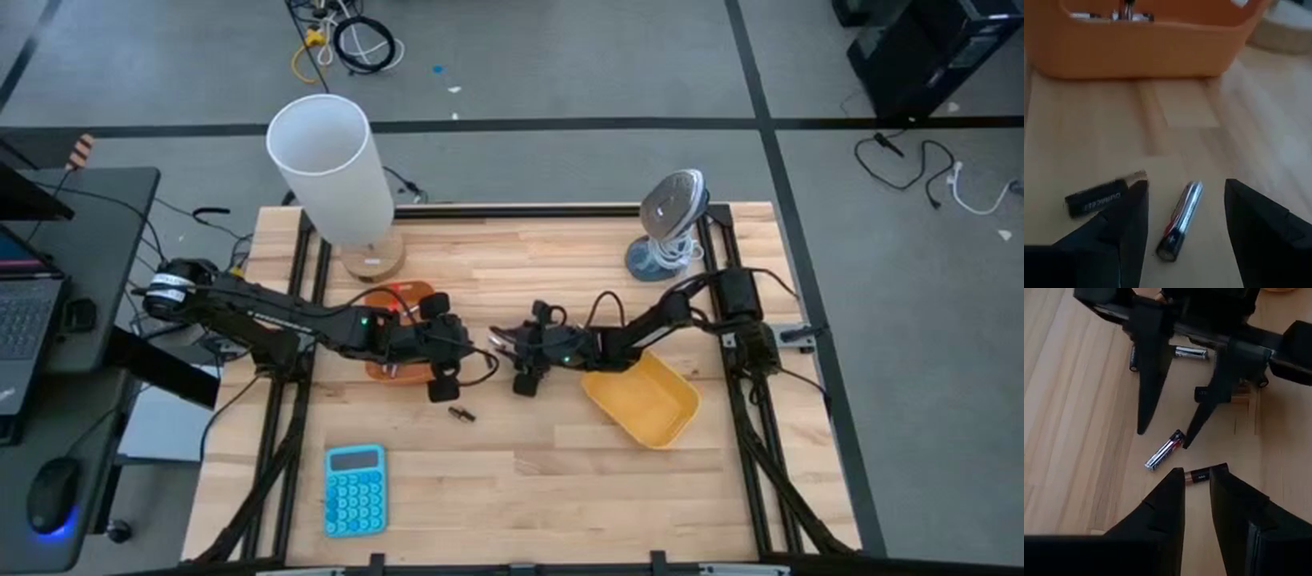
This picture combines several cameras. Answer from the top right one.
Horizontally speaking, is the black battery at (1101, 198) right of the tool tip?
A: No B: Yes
A: No
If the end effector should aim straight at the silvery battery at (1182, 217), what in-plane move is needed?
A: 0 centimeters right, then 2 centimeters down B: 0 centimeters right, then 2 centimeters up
A: 0 centimeters right, then 2 centimeters down
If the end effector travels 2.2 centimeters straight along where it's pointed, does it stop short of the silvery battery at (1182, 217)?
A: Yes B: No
B: No
